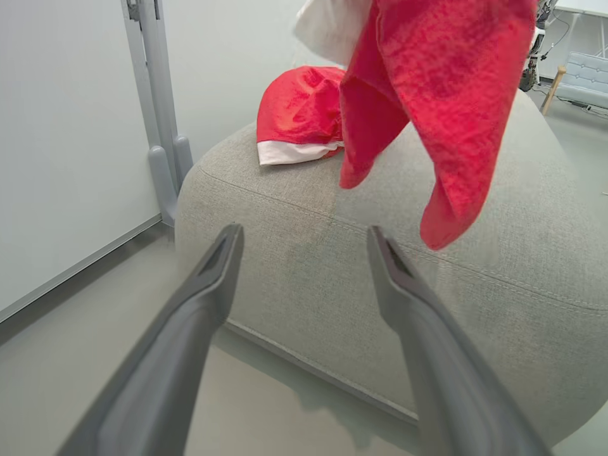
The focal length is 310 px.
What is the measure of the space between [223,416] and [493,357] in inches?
14.90

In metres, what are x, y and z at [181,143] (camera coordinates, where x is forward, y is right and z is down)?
(0.686, -0.279, -0.193)

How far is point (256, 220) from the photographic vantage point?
1.180ft

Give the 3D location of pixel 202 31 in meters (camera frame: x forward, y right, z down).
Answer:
(0.633, -0.216, -0.422)

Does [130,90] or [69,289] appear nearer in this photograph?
[130,90]

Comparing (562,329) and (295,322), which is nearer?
(562,329)

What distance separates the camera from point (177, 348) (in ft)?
0.214

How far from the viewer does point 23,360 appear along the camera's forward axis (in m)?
0.481

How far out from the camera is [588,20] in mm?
2091

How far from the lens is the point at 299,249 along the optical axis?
1.126ft

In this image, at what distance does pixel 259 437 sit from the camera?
17.56 inches

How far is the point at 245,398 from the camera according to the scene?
484 millimetres

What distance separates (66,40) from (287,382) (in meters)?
0.629

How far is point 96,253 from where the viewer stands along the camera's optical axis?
0.598m

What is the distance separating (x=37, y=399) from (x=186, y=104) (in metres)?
0.599

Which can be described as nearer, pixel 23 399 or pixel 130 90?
pixel 23 399

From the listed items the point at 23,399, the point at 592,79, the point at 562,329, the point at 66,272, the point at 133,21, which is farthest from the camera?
the point at 592,79

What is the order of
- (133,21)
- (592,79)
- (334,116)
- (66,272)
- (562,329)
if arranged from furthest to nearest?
1. (592,79)
2. (66,272)
3. (133,21)
4. (334,116)
5. (562,329)

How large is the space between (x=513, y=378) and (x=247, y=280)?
0.977ft

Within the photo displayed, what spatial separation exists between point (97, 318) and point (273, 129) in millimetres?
494

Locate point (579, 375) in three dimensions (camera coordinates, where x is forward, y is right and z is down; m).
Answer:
(0.279, 0.252, 0.135)

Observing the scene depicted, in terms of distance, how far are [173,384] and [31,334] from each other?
0.665 m

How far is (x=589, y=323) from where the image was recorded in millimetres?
272
